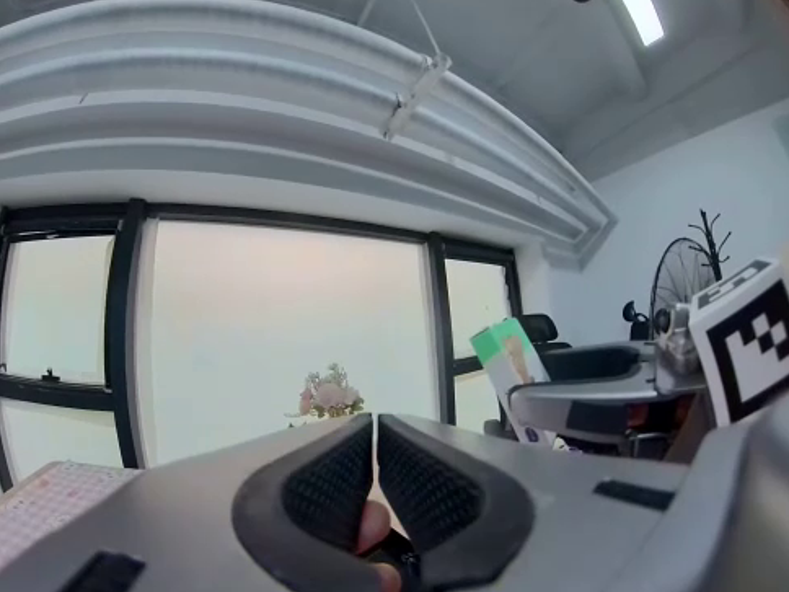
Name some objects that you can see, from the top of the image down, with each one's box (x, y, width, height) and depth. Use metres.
black office chair: [517, 313, 55, 39]; 1.279 m
green white box: [471, 318, 85, 127]; 0.170 m
pink flower bouquet: [289, 364, 75, 55]; 0.605 m

